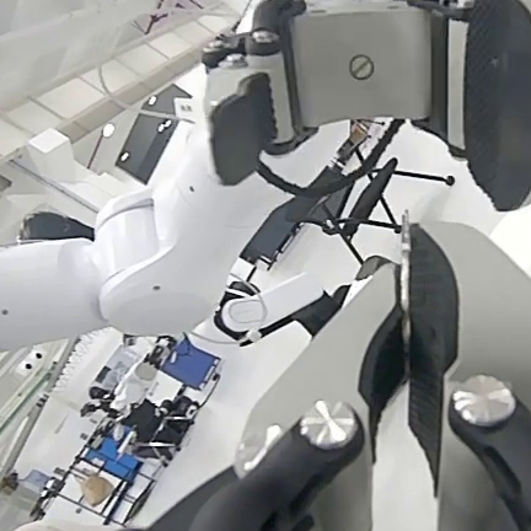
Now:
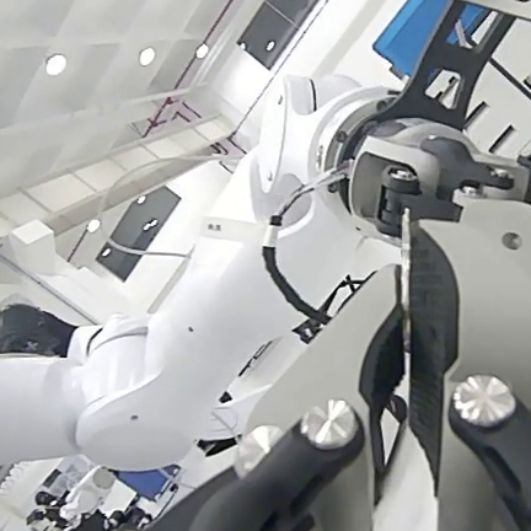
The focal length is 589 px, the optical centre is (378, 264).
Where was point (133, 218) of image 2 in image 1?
[146, 120]
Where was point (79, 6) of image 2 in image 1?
out of view
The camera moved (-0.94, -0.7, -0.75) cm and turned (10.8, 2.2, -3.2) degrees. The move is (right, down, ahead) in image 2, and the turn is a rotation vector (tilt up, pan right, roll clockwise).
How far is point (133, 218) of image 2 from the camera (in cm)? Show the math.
Same point in image 1: (146, 120)
Lens distortion: small
With the camera's turn undone = (146, 120) rotated by (-10.8, -2.2, 3.2) degrees = (132, 219)
Disparity in x = 132 − 133 = -1 px, too small to triangulate
Depth by eye ≈ 599.4 cm
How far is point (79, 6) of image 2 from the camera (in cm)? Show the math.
Same point in image 1: out of view, so can't triangulate
Depth by eye ≈ 463.1 cm
